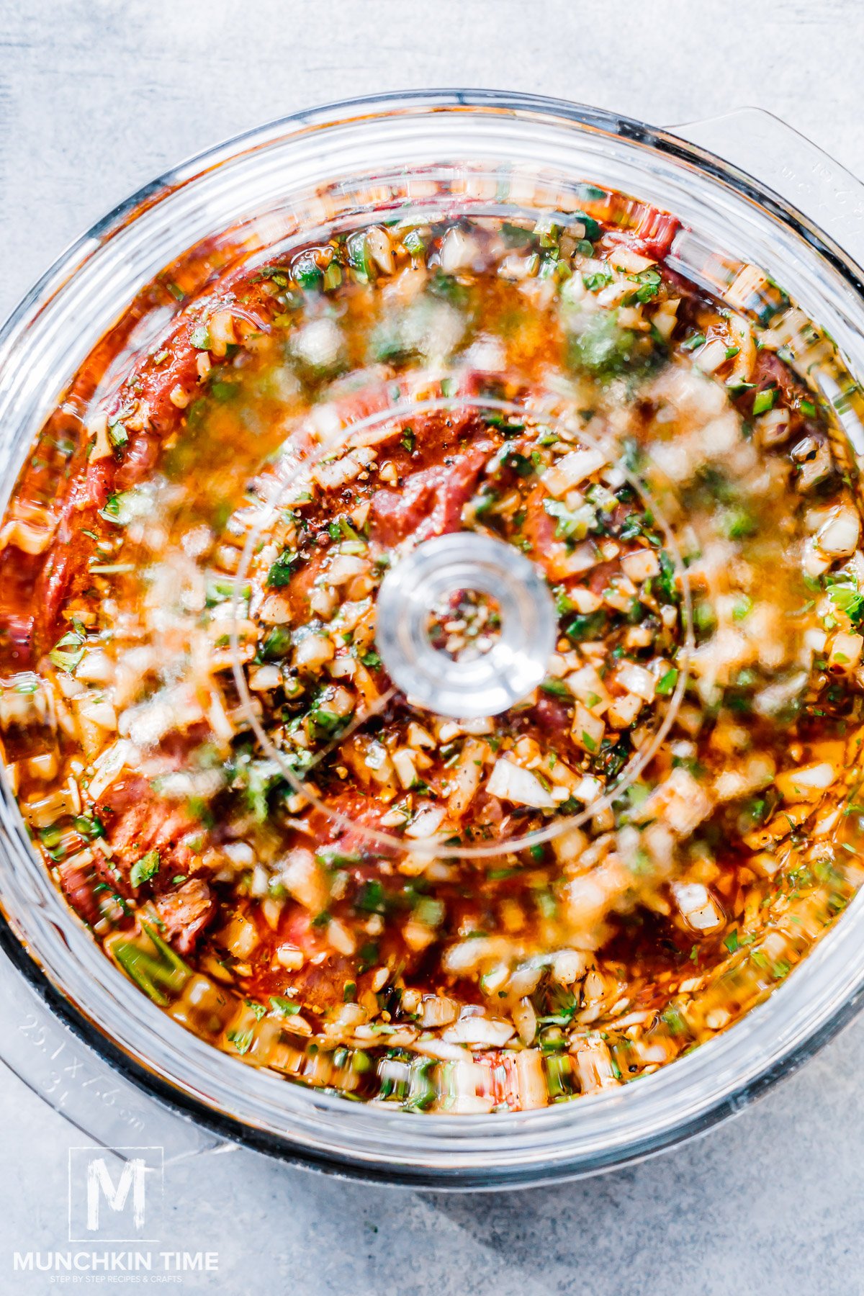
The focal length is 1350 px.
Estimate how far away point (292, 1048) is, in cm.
29.1
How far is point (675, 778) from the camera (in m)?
0.299
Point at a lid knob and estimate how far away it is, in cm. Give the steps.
Location: (466, 672)
Opposite edges: (438, 536), (494, 714)
Apparent size = √((494 − 438)² + (714 − 536)²) = 187 px
Actual size ≈ 4.2 cm
Distance = focal length × actual size / apparent size = 1350 × 4.2 / 187 = 30.3 cm
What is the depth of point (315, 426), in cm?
29.9
